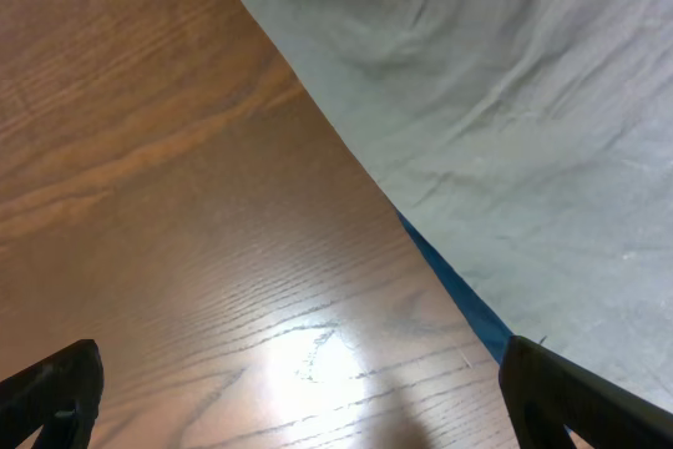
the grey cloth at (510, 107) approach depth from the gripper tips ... 22.9 cm.
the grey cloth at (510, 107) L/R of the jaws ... Right.
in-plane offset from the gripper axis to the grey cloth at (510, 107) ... 15.2 cm to the right; 2.6 cm up.
